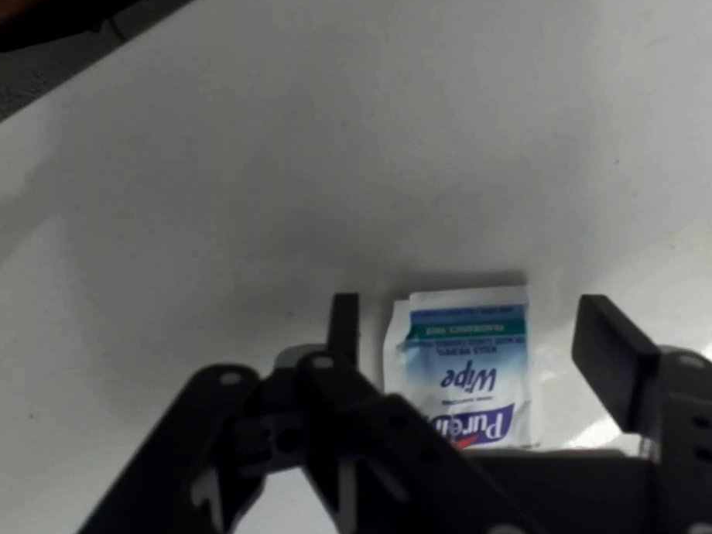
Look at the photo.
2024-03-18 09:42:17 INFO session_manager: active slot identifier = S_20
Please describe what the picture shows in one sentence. A small blue and white wipe packet lies on a pale surface between the dark fingers of a gripper.
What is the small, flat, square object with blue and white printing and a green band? A wipe packet
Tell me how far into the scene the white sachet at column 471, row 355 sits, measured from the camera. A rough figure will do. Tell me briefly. Depth: 170 mm.
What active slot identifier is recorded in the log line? S_20
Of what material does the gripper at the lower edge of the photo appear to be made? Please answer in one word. Plastic
